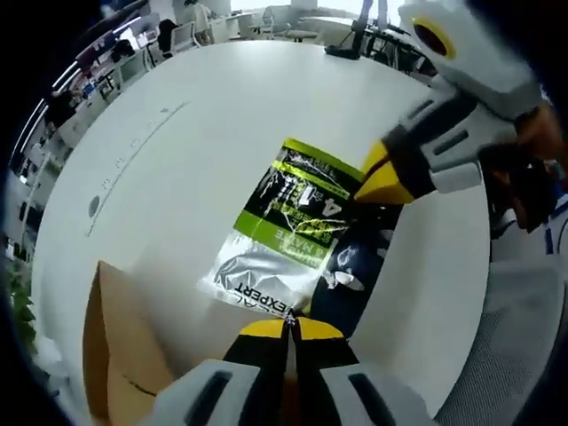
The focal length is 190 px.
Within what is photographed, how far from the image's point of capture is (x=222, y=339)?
13.3 centimetres

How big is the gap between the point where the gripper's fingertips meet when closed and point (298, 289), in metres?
0.012

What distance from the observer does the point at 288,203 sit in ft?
0.474

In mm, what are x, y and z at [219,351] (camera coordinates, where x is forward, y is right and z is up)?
(130, -64, -103)

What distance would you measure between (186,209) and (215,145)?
0.284 ft

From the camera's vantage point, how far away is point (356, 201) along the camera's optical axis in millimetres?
140

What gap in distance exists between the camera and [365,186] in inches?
5.03

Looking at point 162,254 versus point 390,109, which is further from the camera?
point 390,109

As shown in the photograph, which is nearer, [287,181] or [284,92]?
[287,181]

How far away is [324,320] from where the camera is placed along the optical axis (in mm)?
122

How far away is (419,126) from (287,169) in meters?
0.109

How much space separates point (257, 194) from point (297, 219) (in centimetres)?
3.8

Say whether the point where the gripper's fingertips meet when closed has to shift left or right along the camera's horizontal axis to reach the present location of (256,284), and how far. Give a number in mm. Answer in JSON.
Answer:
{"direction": "left", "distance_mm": 23}

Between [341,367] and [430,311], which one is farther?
[430,311]

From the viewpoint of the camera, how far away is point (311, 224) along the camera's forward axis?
0.141 metres

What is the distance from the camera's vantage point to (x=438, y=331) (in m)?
0.132

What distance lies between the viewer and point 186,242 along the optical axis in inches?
6.27

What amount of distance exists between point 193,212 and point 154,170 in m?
0.103

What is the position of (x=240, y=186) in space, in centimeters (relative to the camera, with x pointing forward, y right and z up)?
(17.8, -5.2, 4.5)

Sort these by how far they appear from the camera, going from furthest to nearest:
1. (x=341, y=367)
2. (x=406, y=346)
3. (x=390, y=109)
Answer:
(x=390, y=109) > (x=406, y=346) > (x=341, y=367)

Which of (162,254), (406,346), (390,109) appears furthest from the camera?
(390,109)

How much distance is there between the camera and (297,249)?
0.139 meters

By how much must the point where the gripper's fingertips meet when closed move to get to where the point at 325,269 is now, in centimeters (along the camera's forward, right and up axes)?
(1.0, 2.6, 2.3)

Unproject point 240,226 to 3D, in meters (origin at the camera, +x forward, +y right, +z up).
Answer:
(0.145, -0.042, 0.004)

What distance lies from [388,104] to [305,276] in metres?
0.320

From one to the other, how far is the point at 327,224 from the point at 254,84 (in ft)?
0.948

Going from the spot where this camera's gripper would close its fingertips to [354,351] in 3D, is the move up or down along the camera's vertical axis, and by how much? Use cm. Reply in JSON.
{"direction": "down", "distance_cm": 5.3}
